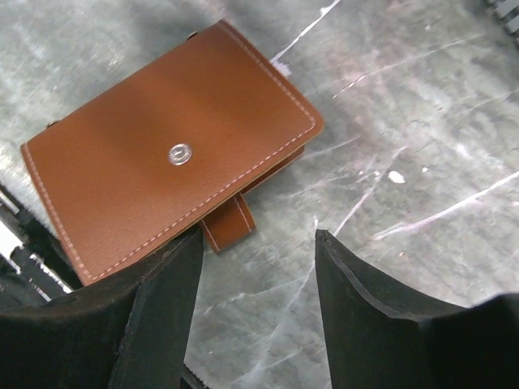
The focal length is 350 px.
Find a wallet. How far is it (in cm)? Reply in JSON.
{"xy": [145, 165], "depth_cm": 13.4}
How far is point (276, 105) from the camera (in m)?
0.138
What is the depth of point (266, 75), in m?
0.143
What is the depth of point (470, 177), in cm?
17.9
